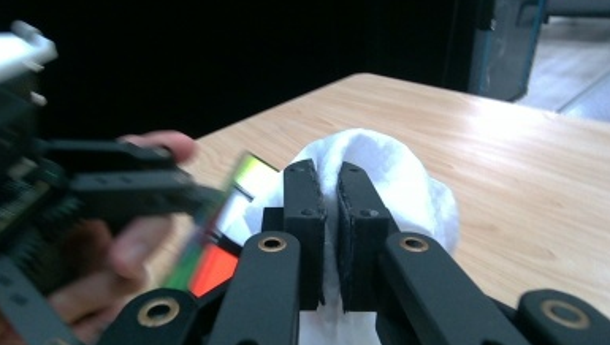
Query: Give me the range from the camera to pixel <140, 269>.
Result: 6.2 inches
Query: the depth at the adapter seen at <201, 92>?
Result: There isn't an adapter in this view.
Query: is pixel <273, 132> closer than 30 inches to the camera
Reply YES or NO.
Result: YES
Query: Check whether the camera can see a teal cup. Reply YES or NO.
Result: NO
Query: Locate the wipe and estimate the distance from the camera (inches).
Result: <403, 176>, 4.3 inches
